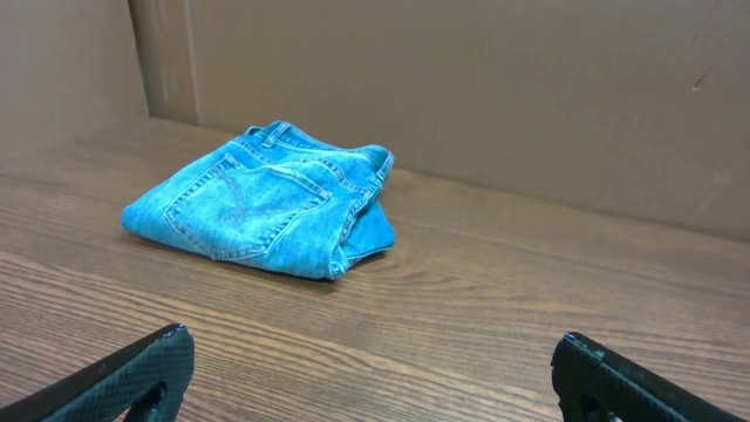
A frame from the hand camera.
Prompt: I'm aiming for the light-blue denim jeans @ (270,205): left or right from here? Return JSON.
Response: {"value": "left"}

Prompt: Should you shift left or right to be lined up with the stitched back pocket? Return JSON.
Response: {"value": "left"}

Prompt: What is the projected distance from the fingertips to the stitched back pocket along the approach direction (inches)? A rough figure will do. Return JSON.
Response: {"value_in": 11}

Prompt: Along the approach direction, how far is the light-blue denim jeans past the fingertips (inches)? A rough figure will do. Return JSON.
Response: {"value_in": 11}

